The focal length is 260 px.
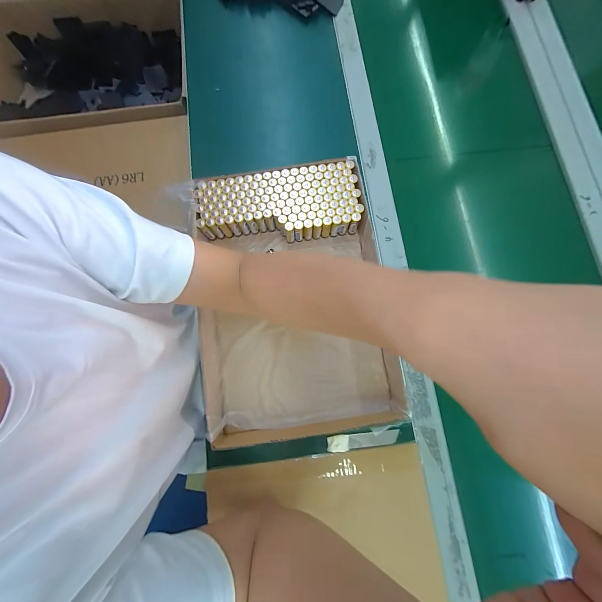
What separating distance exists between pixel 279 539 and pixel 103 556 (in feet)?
0.476

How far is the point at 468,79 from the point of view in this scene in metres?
0.721

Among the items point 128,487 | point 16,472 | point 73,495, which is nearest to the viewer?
point 16,472

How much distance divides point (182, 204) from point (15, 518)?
1.172 feet

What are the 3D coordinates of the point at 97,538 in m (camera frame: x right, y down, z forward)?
(-0.142, 0.165, 0.180)

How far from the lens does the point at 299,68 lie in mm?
499

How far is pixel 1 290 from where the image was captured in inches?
6.38

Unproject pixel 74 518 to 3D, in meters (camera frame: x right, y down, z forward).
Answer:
(-0.152, 0.146, 0.173)

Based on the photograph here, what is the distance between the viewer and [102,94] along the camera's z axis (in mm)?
597

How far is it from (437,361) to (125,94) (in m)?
0.833

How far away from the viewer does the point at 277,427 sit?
36.2 cm

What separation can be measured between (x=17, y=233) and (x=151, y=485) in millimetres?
227

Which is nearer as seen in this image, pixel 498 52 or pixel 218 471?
pixel 218 471

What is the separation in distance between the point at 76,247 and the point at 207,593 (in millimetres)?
291

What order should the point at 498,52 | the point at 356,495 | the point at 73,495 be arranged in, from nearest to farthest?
the point at 73,495, the point at 356,495, the point at 498,52

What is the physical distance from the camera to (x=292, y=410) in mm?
372

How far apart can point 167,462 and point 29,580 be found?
0.119 meters

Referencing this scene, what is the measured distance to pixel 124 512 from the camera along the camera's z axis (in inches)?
7.99

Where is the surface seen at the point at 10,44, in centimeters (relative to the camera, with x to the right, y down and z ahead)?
(-73.3, -64.8, 65.3)

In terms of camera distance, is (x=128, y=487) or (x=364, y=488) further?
(x=364, y=488)

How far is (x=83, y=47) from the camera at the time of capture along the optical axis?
666mm

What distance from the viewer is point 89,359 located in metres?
0.198

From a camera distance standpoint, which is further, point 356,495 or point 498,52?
point 498,52
